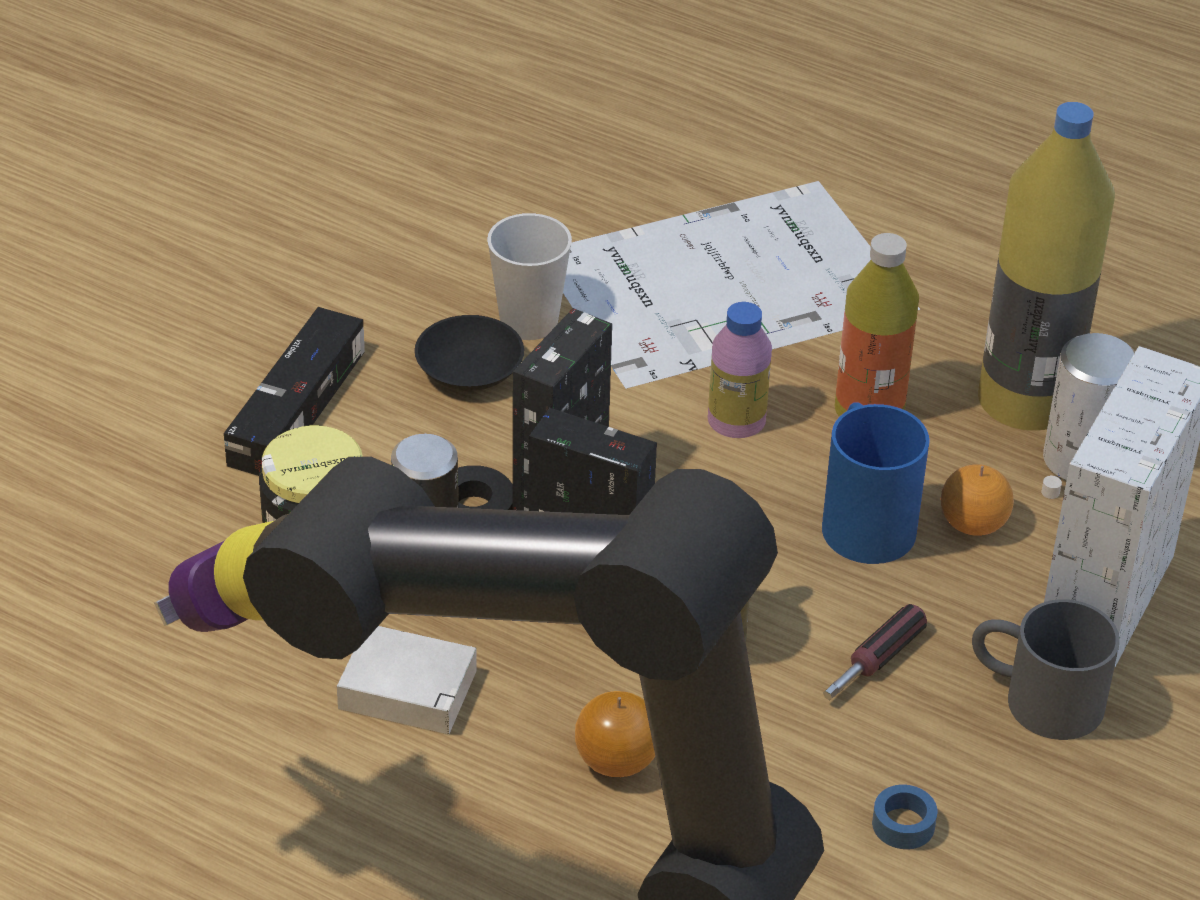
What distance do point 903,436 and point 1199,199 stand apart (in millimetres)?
556

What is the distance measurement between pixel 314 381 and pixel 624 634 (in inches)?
30.08

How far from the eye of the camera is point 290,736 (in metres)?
2.184

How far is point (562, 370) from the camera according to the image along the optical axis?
2.256 m

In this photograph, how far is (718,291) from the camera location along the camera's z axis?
2598 mm

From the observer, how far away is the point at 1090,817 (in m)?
2.142

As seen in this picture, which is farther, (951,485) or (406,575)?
(951,485)

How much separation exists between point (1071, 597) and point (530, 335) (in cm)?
58.4

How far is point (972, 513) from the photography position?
233.1cm

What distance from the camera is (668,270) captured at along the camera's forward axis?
8.593 ft

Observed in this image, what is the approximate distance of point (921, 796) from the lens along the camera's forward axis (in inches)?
83.82

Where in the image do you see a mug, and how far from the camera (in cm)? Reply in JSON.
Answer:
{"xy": [1056, 666], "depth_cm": 214.9}

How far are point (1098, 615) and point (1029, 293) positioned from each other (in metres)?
0.315

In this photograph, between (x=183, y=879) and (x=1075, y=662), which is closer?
(x=183, y=879)

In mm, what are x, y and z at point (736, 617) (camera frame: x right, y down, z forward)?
(86, 105, 1762)

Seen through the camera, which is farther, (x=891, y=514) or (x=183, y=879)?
(x=891, y=514)

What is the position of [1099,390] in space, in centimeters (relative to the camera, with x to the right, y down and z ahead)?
(41.7, -5.0, 233.8)

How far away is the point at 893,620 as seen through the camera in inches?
88.88
